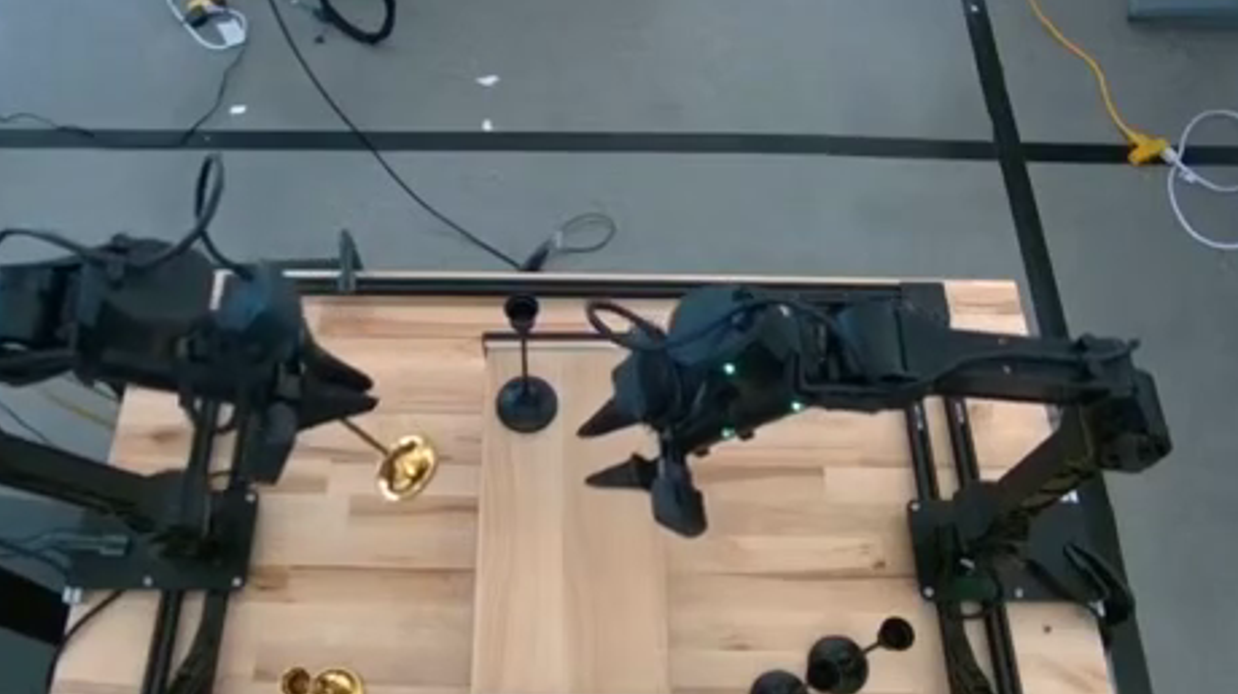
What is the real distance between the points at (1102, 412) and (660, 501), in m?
0.333
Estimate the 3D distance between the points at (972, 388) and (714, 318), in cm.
20.0
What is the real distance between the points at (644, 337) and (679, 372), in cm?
6.8
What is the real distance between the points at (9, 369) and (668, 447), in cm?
46.7
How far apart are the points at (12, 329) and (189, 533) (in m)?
0.406
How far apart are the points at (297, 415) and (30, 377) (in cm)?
17.3
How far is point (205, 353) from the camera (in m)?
0.602
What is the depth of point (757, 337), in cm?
57.1
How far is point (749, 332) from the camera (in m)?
0.563
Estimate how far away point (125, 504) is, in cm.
86.3
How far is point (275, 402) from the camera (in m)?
0.603
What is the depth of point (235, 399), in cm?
63.2
